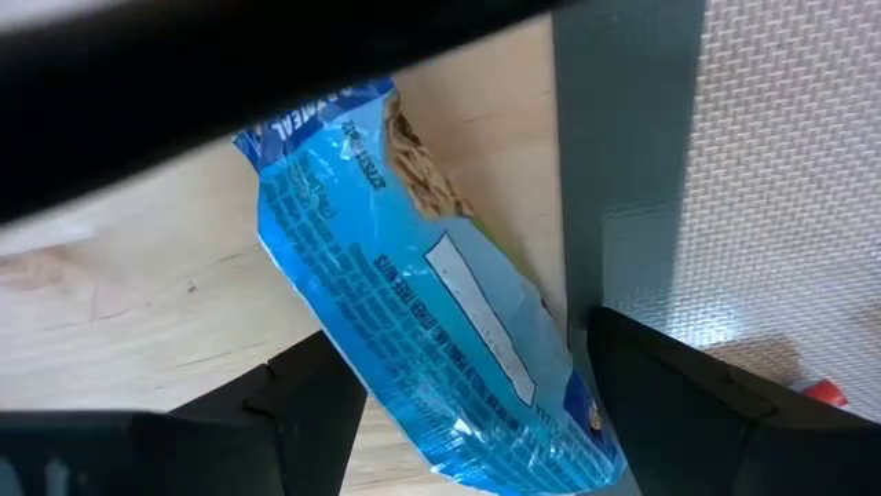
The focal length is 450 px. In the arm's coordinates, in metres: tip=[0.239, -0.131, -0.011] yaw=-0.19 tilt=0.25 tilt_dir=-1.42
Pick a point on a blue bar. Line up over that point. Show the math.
Blue bar: at (428, 310)
Going straight down, the gripper lands at: (485, 330)
Gap right in the image: about -0.014 m
Gap up in the image: about 0.026 m
Image right, in the arm's axes = (cos(yaw), sin(yaw)) = (cos(-0.19), sin(-0.19)) = (0.982, -0.189)
Image up, in the arm's axes = (-sin(yaw), cos(yaw)) = (0.189, 0.982)
Move = gap right * image right + gap up * image up = -0.014 * (0.982, -0.189) + 0.026 * (0.189, 0.982) = (-0.009, 0.028) m
Goal = tip + move = (0.239, -0.131) + (-0.009, 0.028) = (0.230, -0.103) m
Distance to move = sqrt((-0.009)^2 + 0.028^2) = 0.029 m
Lined up already (within 0.02 m)? 0.029 >= 0.02, so no
